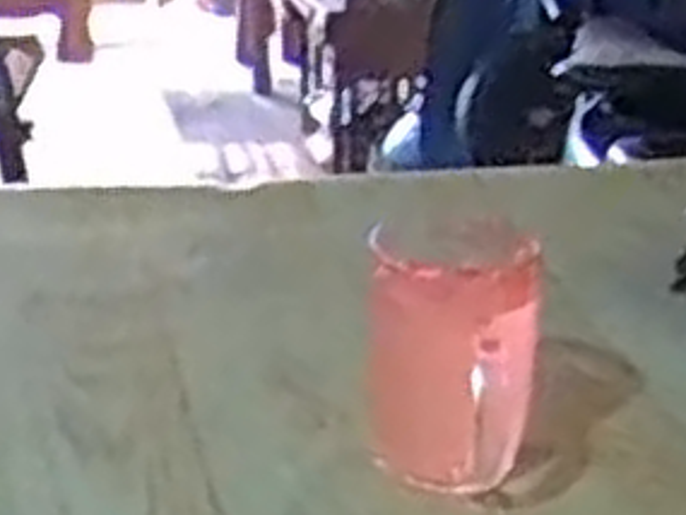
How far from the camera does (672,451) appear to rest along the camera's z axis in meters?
0.826

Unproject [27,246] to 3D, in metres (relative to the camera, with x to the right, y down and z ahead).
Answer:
(-0.192, -0.006, 1.025)

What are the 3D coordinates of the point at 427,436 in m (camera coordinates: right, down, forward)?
(0.038, 0.082, 0.764)

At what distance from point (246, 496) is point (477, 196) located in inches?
15.39

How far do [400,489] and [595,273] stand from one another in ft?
0.970

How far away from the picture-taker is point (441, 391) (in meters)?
0.743

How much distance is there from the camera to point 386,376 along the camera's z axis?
0.772m

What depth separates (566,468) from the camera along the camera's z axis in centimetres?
80.1

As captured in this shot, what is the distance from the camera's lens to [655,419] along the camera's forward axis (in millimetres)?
854

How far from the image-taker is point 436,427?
0.756m

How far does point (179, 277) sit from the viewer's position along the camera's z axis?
3.170 ft

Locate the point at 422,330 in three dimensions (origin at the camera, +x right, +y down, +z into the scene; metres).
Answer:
(0.035, 0.032, 0.739)

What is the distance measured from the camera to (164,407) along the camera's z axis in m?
0.844

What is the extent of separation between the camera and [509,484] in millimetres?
794
